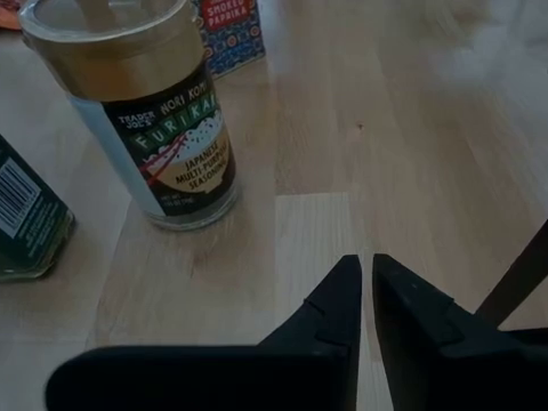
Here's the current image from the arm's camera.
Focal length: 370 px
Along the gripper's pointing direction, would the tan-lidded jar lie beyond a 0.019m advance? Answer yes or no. Yes.
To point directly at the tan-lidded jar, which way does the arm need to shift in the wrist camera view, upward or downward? Up.
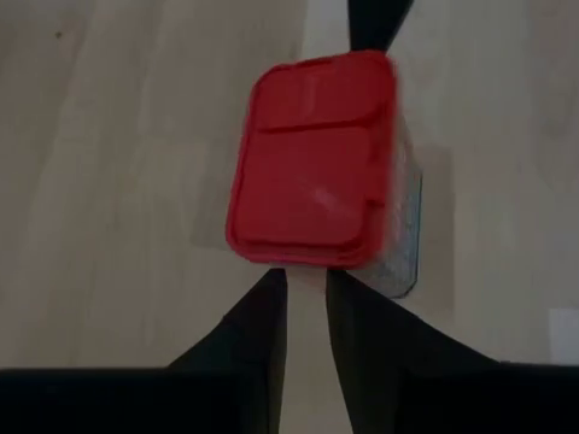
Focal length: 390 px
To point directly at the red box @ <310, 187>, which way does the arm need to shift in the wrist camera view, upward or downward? Up.
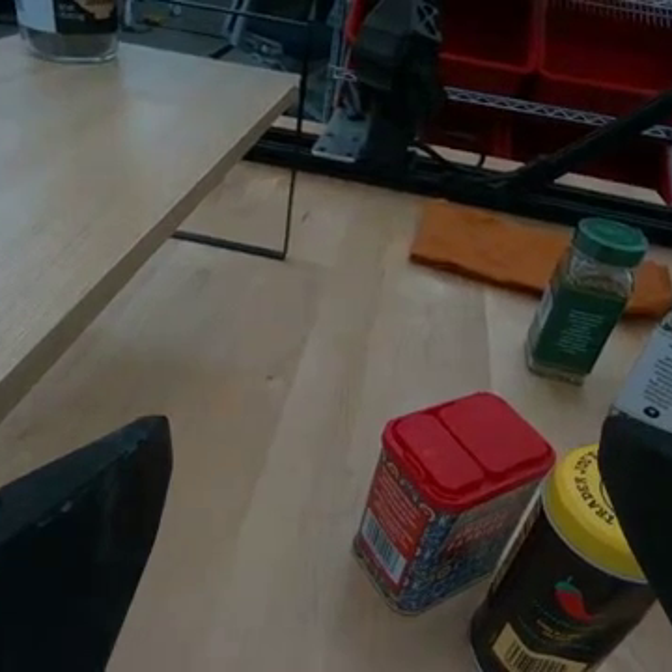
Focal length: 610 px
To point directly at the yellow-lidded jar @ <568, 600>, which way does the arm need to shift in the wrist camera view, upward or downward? Down.
